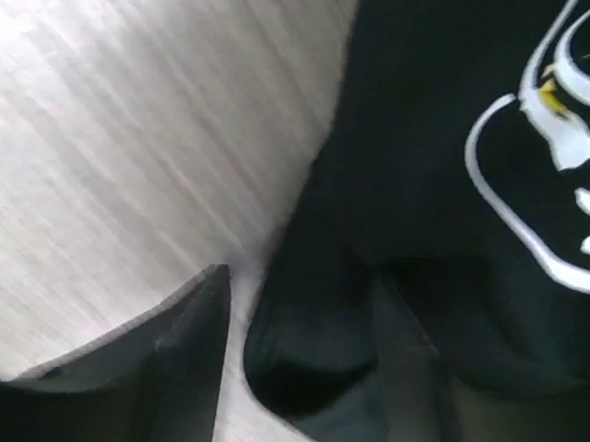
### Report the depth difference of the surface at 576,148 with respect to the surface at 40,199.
approximately -2 centimeters

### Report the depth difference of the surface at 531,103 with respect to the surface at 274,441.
approximately -8 centimeters

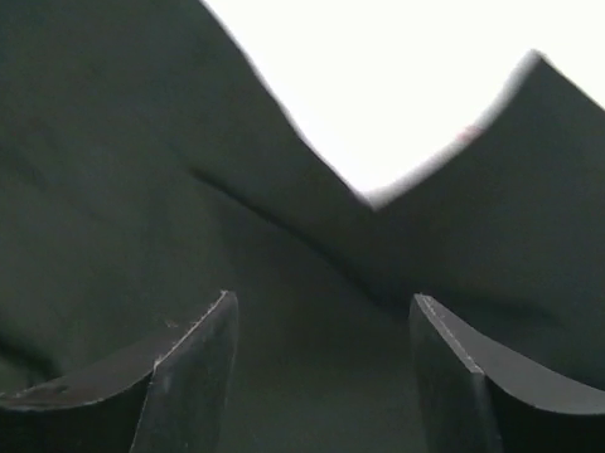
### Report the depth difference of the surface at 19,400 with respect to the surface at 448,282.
approximately -15 centimeters

